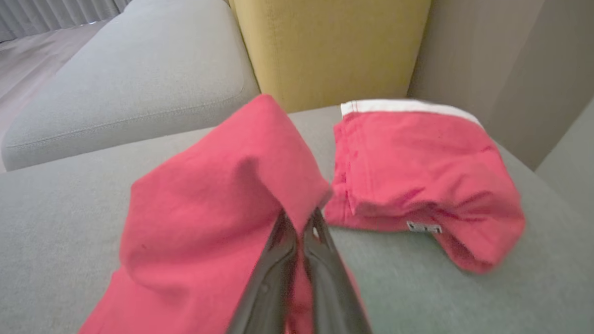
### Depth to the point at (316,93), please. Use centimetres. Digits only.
50.1

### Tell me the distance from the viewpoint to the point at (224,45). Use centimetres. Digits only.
73.7

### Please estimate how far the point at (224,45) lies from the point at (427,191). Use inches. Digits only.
28.6

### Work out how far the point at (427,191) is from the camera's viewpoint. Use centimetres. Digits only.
18.3

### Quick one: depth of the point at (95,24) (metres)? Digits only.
2.823

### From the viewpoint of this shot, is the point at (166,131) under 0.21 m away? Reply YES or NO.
NO.

